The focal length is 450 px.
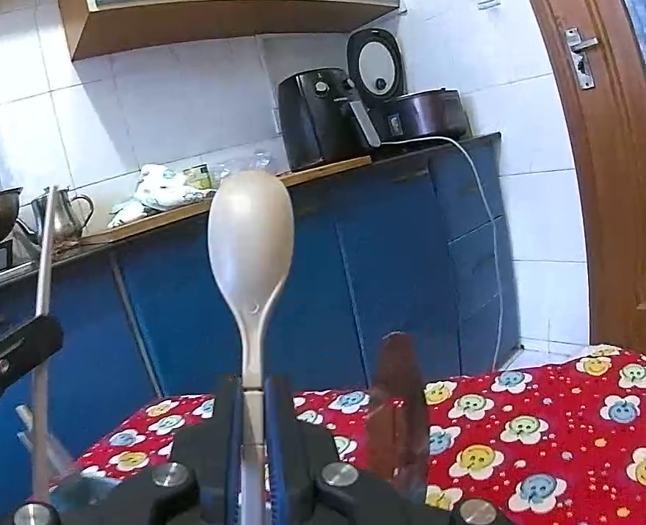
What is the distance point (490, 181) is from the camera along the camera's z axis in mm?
1392

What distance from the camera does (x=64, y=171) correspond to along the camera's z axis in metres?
1.05

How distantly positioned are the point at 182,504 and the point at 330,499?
2.7 cm

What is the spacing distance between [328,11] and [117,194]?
90.5 cm

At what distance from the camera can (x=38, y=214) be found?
0.94m

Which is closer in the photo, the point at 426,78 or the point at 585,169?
the point at 585,169

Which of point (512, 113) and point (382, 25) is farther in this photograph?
point (382, 25)

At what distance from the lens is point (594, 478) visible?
0.24 meters

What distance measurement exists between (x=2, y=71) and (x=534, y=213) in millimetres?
1673

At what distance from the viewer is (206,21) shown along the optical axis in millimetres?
1136

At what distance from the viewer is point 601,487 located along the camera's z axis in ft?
0.75

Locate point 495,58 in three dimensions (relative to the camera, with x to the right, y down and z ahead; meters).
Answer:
(0.585, -0.655, 1.289)

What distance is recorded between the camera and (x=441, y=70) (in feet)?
4.77

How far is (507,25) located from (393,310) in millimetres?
967

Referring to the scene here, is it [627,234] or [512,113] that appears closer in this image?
[627,234]

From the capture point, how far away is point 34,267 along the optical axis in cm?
60.2

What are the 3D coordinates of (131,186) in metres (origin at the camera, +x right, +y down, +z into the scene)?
(-0.531, -0.218, 1.167)

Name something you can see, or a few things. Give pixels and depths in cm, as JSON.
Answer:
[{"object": "brown-handled utensil", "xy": [398, 410], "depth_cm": 13.7}, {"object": "red flowered cloth", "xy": [615, 462], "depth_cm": 24.4}, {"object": "beige spoon", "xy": [252, 233], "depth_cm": 13.2}]
